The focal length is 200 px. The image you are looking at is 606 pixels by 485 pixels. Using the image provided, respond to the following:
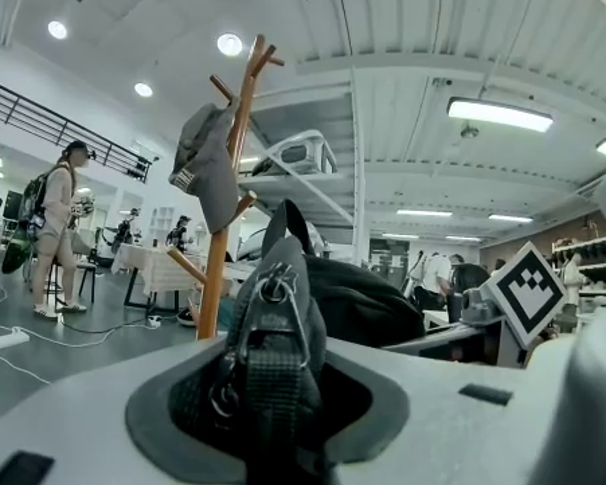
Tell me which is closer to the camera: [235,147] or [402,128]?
[235,147]

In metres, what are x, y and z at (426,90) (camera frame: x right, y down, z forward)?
(1.311, -1.479, 1.656)

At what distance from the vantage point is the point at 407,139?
99.59 inches

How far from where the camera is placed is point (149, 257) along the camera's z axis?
60.57 inches

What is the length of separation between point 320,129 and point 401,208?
4145mm

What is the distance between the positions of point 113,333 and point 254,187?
1650 millimetres

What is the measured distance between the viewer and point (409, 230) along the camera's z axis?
5.107 meters

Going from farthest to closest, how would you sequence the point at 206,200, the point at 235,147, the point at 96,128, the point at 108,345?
the point at 96,128 → the point at 108,345 → the point at 235,147 → the point at 206,200

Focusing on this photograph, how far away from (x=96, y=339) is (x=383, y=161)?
13.734ft

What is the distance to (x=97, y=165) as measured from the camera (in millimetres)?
3217

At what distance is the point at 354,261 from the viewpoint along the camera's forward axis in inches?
26.42

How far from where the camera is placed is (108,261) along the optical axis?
3.257m

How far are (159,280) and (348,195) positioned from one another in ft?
5.920

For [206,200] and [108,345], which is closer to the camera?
[206,200]

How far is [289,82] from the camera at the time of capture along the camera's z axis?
61.61 inches

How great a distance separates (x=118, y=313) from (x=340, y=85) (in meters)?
2.596

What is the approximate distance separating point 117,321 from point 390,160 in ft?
13.688

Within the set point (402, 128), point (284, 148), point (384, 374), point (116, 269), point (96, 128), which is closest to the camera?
point (384, 374)

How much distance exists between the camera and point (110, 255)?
3398 mm

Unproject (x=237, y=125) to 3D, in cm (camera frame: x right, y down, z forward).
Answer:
(-13.1, -24.9, 37.5)

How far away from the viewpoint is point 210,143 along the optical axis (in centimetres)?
29.1

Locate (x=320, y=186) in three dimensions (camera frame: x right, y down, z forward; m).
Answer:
(0.078, -0.239, 0.855)
